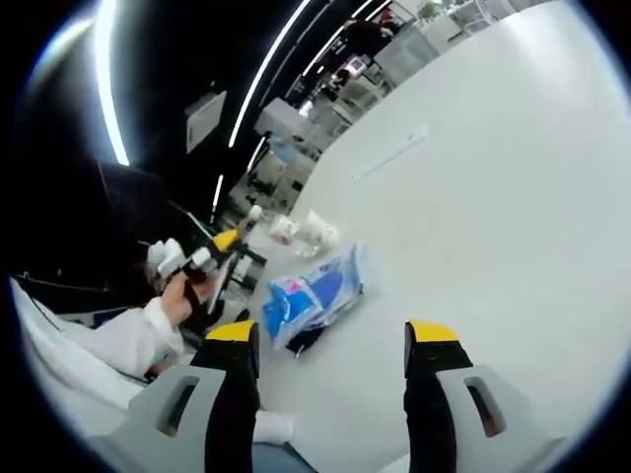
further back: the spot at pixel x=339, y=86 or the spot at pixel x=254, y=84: spot at pixel x=254, y=84
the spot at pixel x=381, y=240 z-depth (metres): 0.31
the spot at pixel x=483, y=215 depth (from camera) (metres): 0.17
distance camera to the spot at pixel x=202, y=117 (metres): 2.59
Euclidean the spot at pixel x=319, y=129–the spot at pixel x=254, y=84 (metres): 2.03
